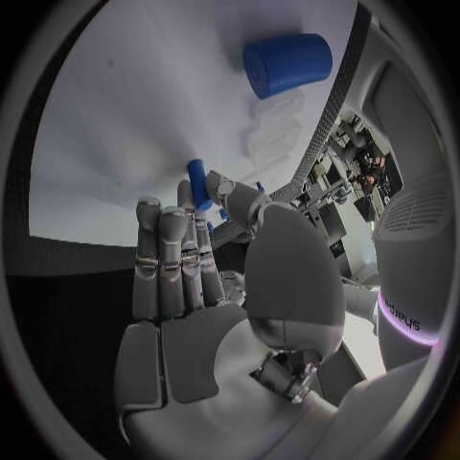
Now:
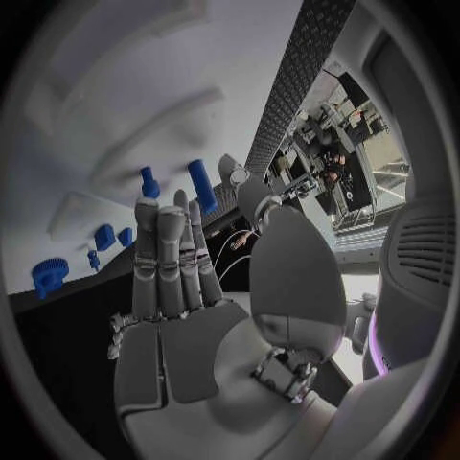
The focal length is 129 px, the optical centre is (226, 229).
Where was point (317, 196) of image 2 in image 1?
[355, 202]
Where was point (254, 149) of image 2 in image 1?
[303, 161]
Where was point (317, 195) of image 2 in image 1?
[355, 201]
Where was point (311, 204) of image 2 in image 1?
[350, 211]
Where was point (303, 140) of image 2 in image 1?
[338, 145]
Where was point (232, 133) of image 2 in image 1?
[295, 150]
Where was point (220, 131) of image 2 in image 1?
[290, 149]
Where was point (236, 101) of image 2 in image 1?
[300, 133]
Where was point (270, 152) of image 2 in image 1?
[313, 160]
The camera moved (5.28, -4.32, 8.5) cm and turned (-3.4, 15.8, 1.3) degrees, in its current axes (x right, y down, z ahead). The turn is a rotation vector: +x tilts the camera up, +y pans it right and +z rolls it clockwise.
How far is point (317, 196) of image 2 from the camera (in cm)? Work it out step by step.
In image 1: (355, 202)
Lens distortion: too large to triangulate
Estimated depth ≈ 252.6 cm
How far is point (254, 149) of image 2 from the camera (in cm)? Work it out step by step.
In image 1: (303, 161)
Lens distortion: too large to triangulate
Estimated depth ≈ 18.5 cm
